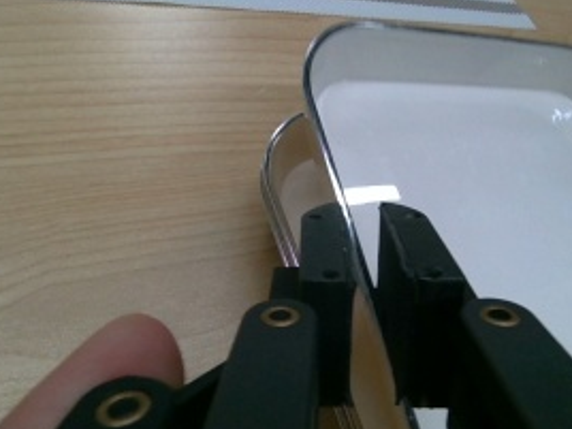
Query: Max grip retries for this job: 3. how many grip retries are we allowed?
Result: Up to 3 grip retries are allowed.
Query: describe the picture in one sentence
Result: A black gripper has its jaws on either side of the edge of a white, metal-rimmed tray that overlaps another on a light wood table, with a fingertip visible at the lower left.
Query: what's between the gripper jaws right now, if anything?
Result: rim of a white tray
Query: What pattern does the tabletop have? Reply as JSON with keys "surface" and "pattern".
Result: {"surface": "tabletop", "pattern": "wood grain"}
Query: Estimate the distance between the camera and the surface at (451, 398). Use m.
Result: 0.074
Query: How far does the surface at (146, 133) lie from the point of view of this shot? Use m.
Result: 0.165
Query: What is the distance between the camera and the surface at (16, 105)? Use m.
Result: 0.158
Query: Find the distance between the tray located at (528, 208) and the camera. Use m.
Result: 0.164
